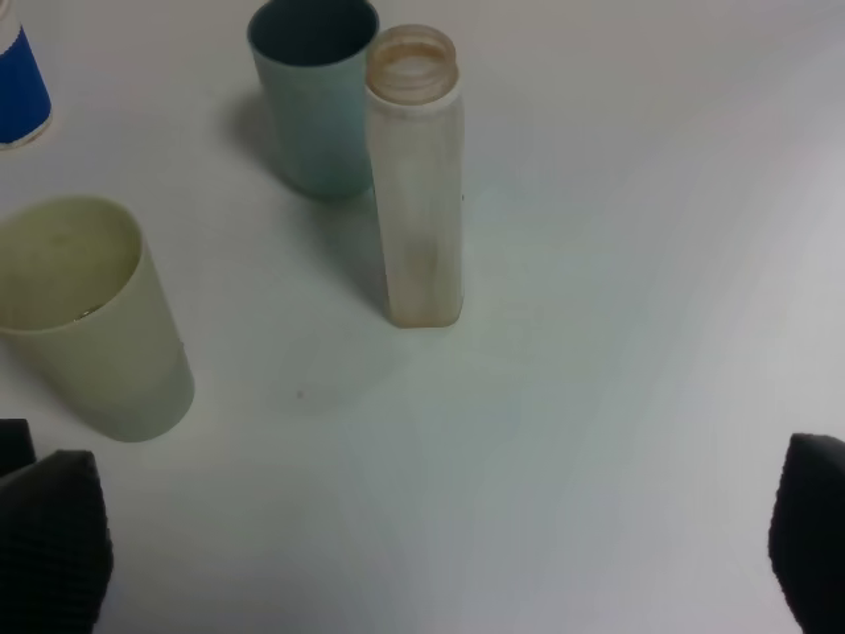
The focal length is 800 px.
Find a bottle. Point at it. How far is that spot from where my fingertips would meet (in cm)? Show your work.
Where the fingertips would meet: pixel (441, 518), depth ≈ 12.0 cm
Bottle: pixel (416, 197), depth ≈ 33.9 cm
Forward = object depth - fingertip depth = 33.9 - 12.0 = 21.9 cm
Right of the fingertips ≈ -0.6 cm
Down from the fingertips ≈ -8.1 cm
Straight-line distance = √(forward² + right² + down²) = √(21.9² + (-0.6)² + (-8.1)²) = 23.4 cm
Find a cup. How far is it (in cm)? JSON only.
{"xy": [85, 324], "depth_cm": 28.9}
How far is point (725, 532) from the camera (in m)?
0.34
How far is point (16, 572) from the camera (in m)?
0.09
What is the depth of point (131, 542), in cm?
34.0
